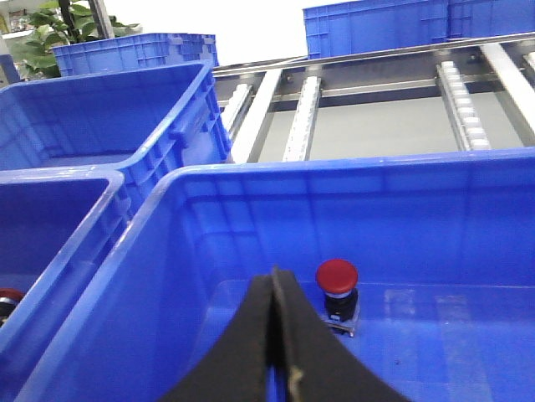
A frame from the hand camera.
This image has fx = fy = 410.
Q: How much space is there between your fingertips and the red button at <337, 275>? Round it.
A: I estimate 27 centimetres.
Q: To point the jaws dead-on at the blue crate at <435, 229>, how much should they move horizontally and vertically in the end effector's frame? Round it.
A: It's 16 centimetres right and 10 centimetres down in the gripper's frame.
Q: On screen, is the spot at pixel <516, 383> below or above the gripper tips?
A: The spot at pixel <516, 383> appears below the gripper tips in the image.
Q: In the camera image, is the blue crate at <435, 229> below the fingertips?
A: No.
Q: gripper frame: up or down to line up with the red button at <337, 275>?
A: To aim directly at the red button at <337, 275>, the end effector must shift, in its own frame, down.
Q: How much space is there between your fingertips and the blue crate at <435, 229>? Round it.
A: I estimate 32 centimetres.
